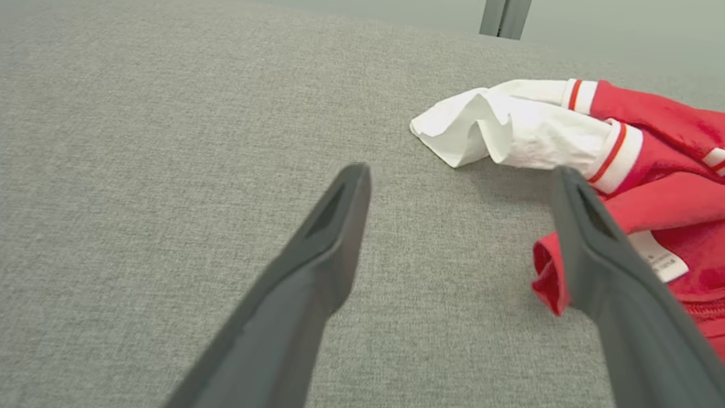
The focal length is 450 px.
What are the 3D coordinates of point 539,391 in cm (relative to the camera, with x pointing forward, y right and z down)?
(18.2, 7.3, 7.8)

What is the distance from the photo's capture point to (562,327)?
7.80 inches

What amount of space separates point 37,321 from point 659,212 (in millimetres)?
262

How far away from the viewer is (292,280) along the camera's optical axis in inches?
3.08

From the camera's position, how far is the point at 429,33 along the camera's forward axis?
426 millimetres

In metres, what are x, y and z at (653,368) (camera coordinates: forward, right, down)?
(0.059, 0.041, 0.024)

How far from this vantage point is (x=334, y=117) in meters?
0.29

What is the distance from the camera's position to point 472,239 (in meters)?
0.23

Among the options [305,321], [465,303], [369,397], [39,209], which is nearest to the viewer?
[305,321]

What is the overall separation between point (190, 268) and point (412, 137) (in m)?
0.14

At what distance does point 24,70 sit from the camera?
12.75 inches

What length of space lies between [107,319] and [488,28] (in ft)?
2.34

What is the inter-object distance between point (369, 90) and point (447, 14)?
0.49m

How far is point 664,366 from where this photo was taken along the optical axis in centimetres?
5.8

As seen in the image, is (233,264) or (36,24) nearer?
(233,264)

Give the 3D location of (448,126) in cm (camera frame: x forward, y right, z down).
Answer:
(25.7, 5.1, -4.6)

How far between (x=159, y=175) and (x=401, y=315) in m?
0.15

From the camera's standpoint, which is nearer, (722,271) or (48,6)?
(722,271)

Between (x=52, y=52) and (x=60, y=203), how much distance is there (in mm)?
166

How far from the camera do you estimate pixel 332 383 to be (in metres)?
0.18

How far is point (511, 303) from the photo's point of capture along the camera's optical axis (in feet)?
0.68

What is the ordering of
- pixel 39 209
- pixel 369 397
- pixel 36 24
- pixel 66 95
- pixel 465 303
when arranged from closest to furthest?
pixel 369 397
pixel 465 303
pixel 39 209
pixel 66 95
pixel 36 24

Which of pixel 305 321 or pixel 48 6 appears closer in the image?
pixel 305 321
